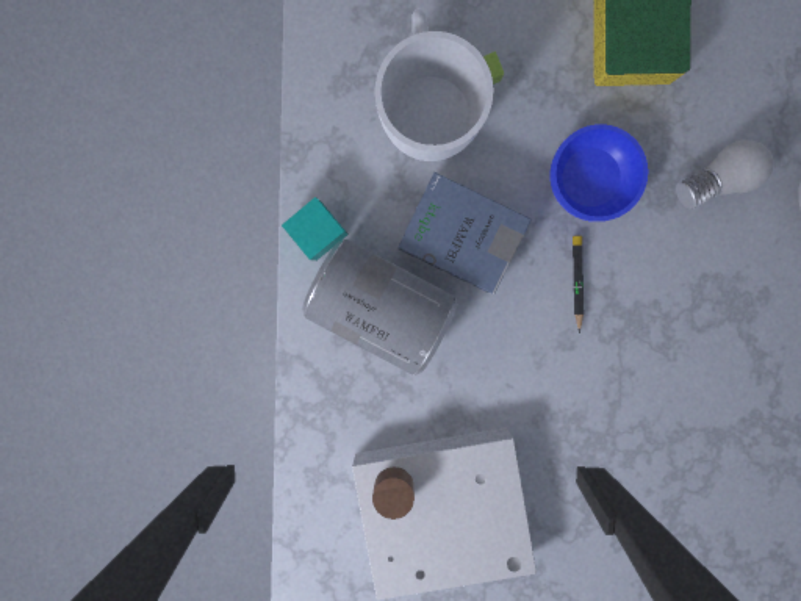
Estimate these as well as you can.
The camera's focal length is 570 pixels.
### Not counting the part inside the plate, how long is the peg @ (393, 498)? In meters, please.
0.027 m.

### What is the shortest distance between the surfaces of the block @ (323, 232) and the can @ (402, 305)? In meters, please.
0.004 m.

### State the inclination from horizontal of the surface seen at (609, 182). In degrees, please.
0°.

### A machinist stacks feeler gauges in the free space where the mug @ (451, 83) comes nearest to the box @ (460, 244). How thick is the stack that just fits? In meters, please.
0.010 m.

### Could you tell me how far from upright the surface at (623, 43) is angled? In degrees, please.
90°.

